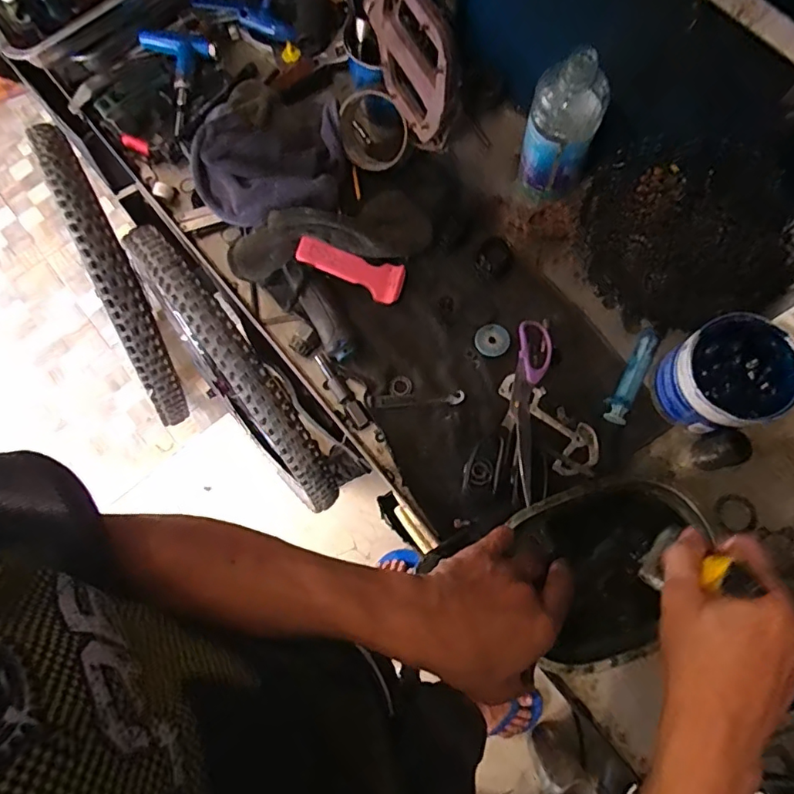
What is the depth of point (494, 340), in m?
0.571
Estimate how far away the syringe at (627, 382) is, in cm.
56.2
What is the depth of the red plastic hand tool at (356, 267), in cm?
58.5
